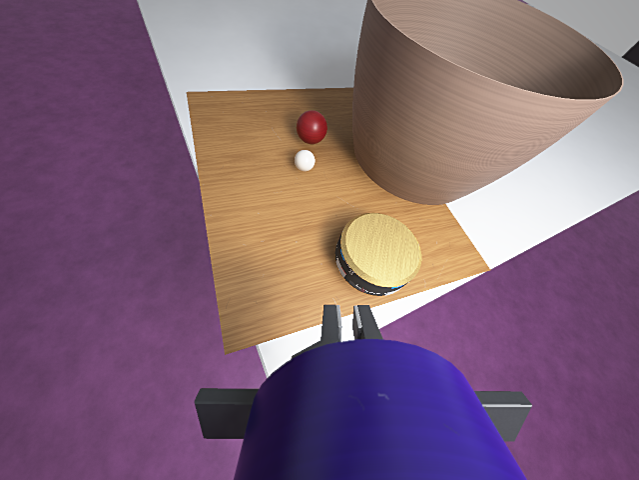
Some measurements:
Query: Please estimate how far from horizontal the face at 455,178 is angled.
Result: 77°
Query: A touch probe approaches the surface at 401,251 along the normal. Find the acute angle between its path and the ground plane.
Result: 90°
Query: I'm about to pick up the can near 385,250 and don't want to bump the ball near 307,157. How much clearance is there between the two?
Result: 0.096 m
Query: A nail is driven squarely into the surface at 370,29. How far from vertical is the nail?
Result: 89°
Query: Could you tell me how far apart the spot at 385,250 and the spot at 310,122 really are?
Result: 0.196 m
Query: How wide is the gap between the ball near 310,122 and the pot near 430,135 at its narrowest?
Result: 0.034 m
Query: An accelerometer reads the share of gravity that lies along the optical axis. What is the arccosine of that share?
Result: 32°
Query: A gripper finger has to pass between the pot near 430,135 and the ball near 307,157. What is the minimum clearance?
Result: 0.059 m
